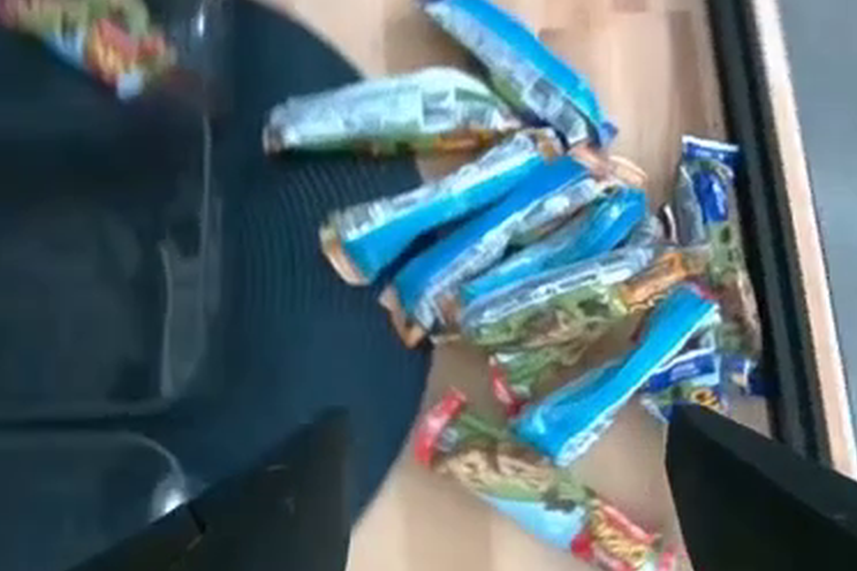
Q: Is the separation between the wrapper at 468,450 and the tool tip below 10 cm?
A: No.
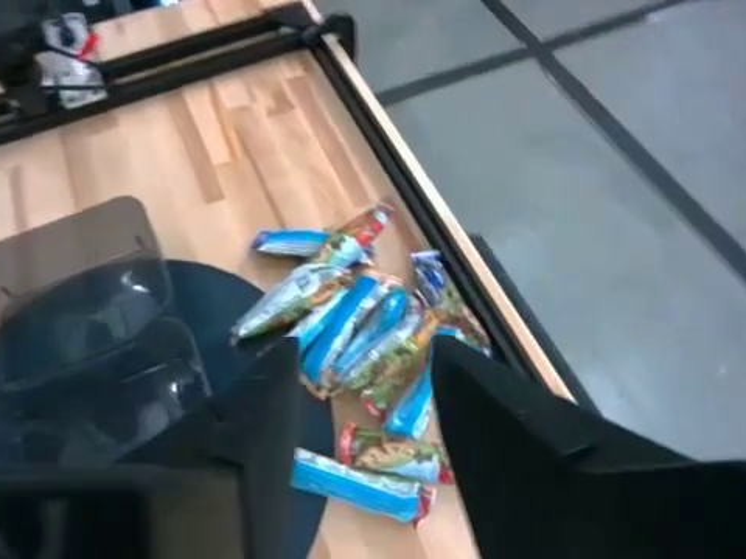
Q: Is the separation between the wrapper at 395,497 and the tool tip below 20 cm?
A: No.
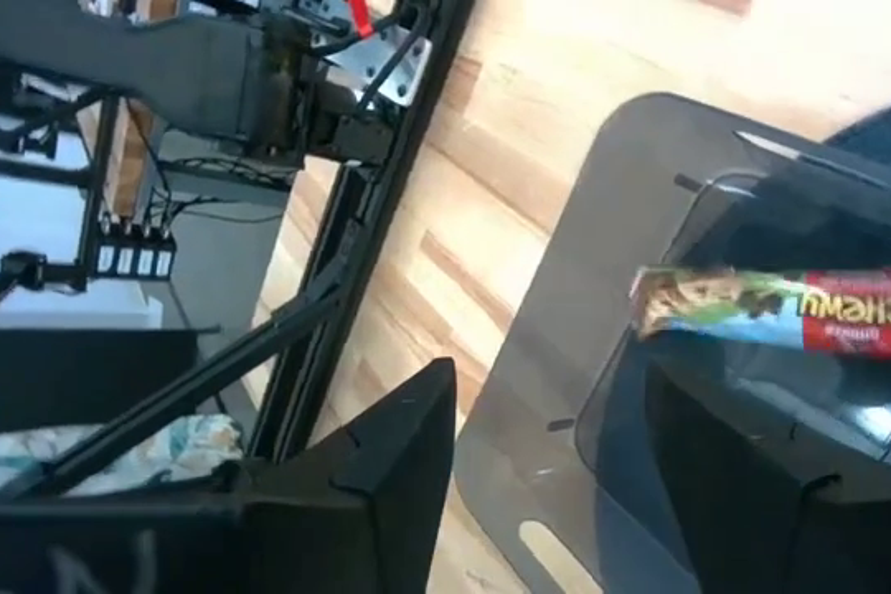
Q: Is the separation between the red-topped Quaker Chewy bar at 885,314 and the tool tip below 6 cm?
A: No.
